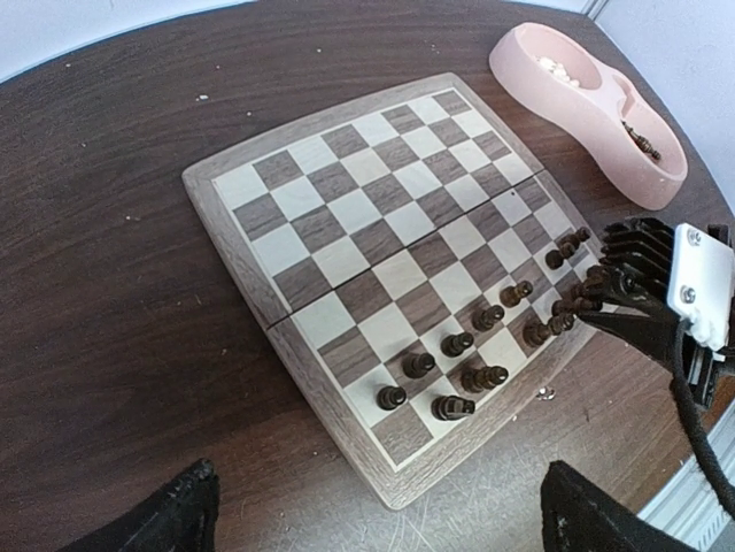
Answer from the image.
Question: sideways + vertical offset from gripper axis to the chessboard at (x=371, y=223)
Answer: That's 0.3 inches to the left and 0.5 inches up.

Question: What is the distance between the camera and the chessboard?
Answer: The chessboard sits about 10.9 inches away.

